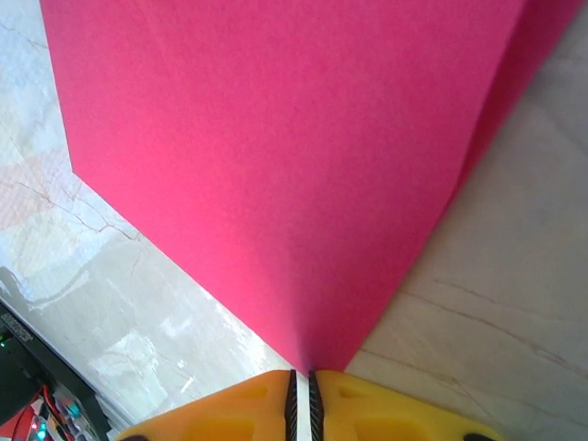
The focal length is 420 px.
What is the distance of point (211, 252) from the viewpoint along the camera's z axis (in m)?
0.094

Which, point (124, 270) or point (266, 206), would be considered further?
point (124, 270)

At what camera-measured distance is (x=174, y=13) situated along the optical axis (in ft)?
0.218

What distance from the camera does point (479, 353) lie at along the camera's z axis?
61 millimetres

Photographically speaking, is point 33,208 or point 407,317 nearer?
point 407,317

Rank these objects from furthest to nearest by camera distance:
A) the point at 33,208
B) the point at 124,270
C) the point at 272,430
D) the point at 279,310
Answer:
the point at 33,208
the point at 124,270
the point at 279,310
the point at 272,430

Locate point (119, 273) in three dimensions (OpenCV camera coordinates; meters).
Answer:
(-0.059, 0.018, 0.139)

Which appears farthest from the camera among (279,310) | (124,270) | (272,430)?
(124,270)

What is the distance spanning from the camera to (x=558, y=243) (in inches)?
1.84

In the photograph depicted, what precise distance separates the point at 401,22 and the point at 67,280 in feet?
0.611

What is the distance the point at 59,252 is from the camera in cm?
17.2

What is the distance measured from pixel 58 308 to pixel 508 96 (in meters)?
0.244

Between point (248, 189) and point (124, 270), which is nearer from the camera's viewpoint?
point (248, 189)

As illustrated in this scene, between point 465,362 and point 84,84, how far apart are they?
9.7cm

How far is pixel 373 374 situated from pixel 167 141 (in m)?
0.062

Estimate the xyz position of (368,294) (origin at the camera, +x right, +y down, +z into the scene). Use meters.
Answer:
(0.012, 0.012, 0.068)

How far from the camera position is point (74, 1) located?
8.2 cm

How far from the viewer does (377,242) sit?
0.062 metres

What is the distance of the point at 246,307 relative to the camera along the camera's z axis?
0.095m

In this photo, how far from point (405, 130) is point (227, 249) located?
0.165 feet

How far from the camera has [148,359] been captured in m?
0.166

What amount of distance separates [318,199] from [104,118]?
0.198 feet

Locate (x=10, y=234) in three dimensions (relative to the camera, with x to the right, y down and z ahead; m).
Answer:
(-0.146, 0.007, 0.213)
